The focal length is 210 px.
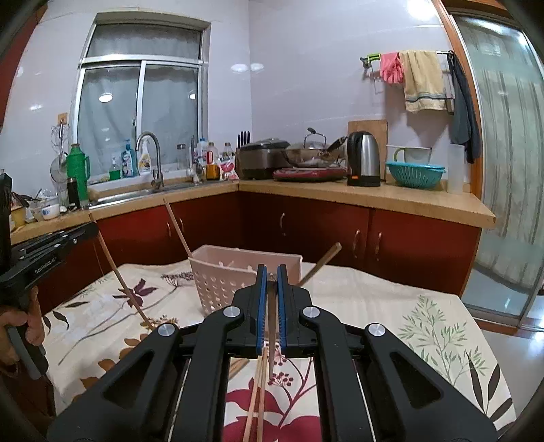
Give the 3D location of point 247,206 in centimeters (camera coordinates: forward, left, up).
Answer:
(110.1, 13.3, 6.7)

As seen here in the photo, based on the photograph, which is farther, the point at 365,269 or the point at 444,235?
the point at 365,269

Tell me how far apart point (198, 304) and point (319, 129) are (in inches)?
50.34

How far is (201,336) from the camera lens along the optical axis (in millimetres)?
61

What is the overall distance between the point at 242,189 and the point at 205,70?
123.0cm

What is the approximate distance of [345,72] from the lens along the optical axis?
1037mm

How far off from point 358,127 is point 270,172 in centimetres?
60.0

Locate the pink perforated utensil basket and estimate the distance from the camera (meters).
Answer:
(224, 285), 0.314 meters

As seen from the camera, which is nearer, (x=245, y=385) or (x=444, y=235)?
(x=245, y=385)

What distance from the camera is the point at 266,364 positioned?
0.274m

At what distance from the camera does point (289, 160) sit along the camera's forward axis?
1082mm

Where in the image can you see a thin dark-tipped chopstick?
[270, 326]

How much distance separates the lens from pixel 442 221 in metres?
0.449

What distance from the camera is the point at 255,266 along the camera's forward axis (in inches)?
14.02

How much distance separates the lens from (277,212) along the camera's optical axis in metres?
0.939

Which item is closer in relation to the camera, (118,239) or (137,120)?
(118,239)

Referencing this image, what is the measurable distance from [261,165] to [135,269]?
85.8 centimetres

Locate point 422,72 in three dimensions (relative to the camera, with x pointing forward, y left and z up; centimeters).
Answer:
(63.5, -74.7, 73.0)

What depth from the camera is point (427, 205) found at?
0.470 metres
